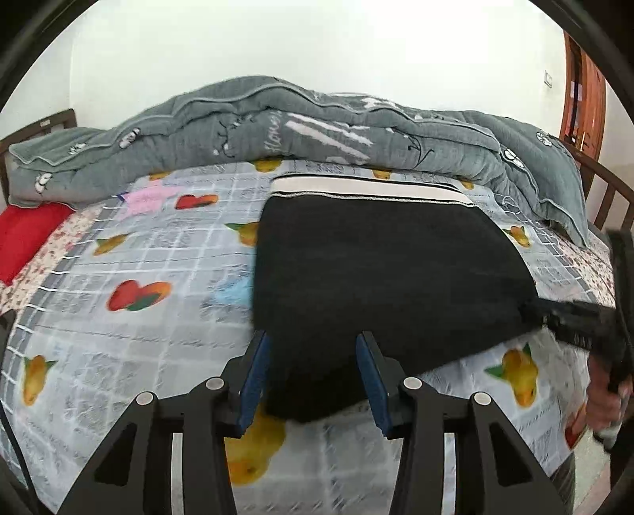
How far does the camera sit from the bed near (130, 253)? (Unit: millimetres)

263 millimetres

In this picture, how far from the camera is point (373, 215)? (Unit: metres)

0.262 metres

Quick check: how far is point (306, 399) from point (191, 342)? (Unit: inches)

4.1 inches

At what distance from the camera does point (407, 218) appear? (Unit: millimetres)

264 millimetres

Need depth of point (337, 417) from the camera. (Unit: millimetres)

143 millimetres

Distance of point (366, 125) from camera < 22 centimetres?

no

